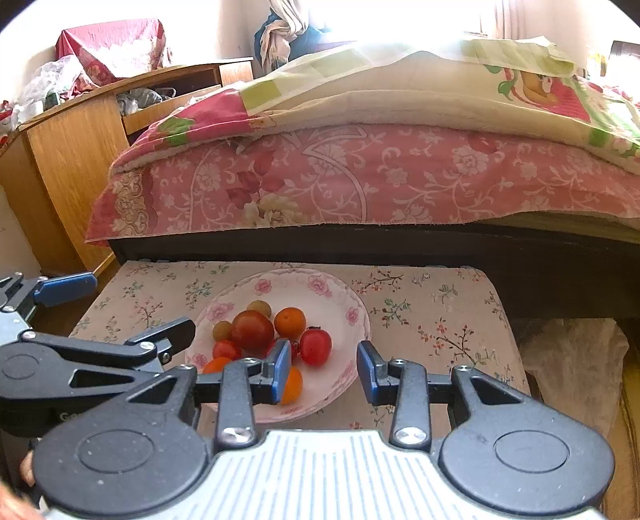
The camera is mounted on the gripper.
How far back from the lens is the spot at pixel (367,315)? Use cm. roughly 27.5 centimeters
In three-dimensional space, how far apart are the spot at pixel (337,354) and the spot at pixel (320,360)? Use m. roughly 0.020 meters
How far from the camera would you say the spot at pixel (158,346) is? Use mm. roughly 131 millimeters
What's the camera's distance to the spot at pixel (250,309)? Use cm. roughly 31.4 centimeters
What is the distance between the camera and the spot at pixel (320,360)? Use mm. roughly 264 millimeters
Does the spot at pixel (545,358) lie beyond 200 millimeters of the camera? yes
